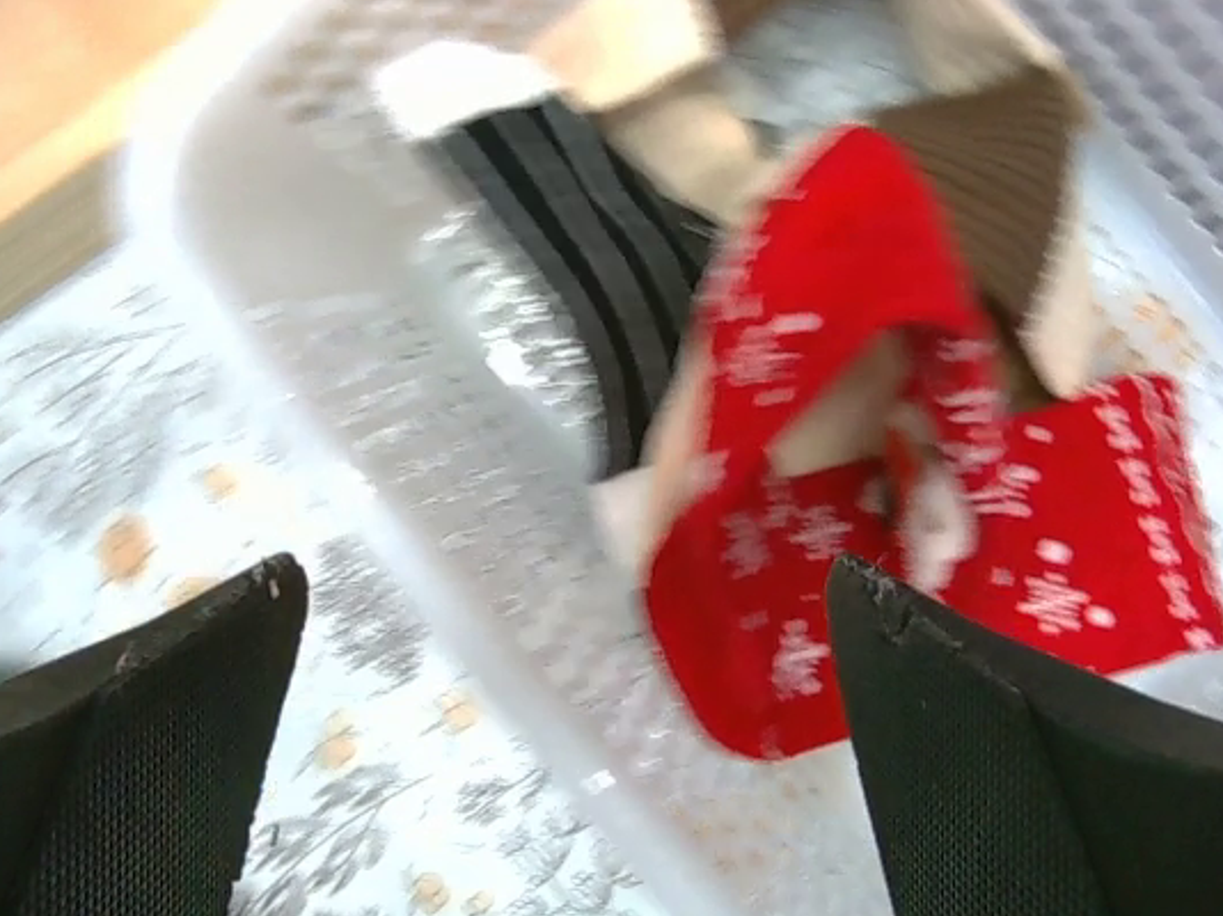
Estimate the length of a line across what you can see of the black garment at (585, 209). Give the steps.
Real size: about 8.0 cm
Edge pixels: (534, 105), (669, 378)
Size in the image = sqrt((669 - 534)^2 + (378 - 105)^2) = 305 px
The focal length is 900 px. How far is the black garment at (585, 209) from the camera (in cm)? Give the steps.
Depth = focal length * real size / size in the image = 900 * 8.0 / 305 = 23.6 cm
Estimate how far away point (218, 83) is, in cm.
20.8
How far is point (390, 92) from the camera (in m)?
0.225
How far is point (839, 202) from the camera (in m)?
0.192
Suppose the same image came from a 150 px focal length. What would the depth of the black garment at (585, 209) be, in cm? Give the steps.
Depth = focal length * real size / size in the image = 150 * 8.0 / 305 = 3.9 cm
